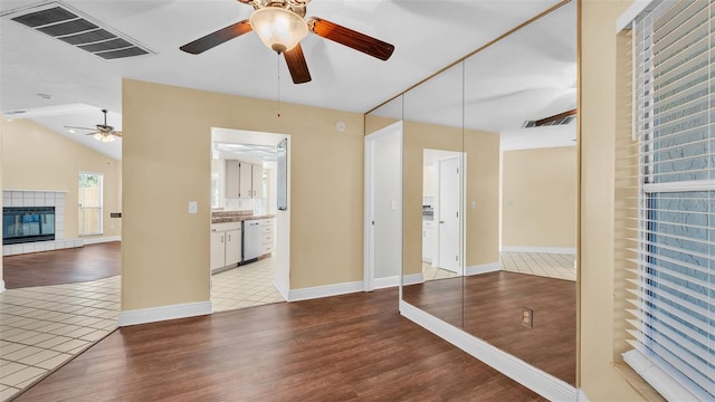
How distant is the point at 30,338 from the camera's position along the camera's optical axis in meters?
2.74

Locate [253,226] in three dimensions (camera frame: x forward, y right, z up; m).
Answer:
(6.02, -2.18, -0.52)

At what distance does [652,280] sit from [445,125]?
1943 mm

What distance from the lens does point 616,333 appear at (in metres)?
1.41

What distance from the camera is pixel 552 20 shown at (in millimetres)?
1910

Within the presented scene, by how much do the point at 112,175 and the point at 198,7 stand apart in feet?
31.6

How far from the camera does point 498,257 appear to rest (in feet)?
7.48

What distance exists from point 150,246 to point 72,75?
75.0 inches

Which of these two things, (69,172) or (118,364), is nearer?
(118,364)

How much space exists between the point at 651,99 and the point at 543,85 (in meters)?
0.79

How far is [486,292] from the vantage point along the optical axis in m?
2.40

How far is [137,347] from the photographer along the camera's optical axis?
2578mm

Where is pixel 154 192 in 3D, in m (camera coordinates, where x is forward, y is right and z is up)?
(3.18, -2.23, 0.09)

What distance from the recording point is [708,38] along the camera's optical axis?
928mm

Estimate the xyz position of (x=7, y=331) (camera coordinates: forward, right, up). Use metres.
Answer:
(2.90, -3.52, -1.31)

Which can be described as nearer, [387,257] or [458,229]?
[458,229]

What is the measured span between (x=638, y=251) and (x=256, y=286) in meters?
4.34

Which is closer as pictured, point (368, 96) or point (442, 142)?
point (442, 142)

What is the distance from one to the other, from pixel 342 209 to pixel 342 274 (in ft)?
3.02

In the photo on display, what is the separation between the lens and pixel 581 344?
1.68 m

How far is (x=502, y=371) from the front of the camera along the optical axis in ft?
7.19

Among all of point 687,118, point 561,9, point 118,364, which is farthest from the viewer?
point 118,364

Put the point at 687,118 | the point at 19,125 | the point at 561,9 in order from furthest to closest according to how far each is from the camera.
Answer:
the point at 19,125 > the point at 561,9 > the point at 687,118
